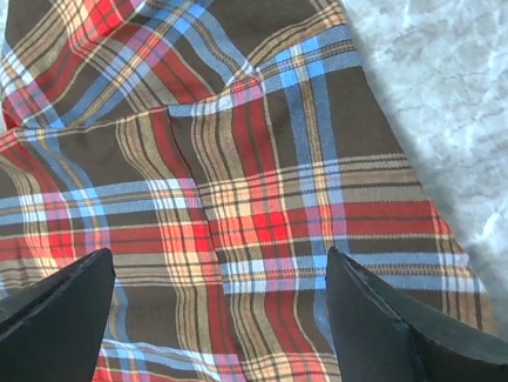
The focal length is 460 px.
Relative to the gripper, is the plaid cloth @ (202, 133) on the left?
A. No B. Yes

B.

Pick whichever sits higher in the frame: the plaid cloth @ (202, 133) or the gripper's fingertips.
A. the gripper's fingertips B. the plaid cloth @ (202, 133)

B.

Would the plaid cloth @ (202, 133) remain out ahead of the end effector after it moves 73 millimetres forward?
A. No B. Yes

B.

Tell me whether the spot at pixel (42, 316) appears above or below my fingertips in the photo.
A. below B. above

A.

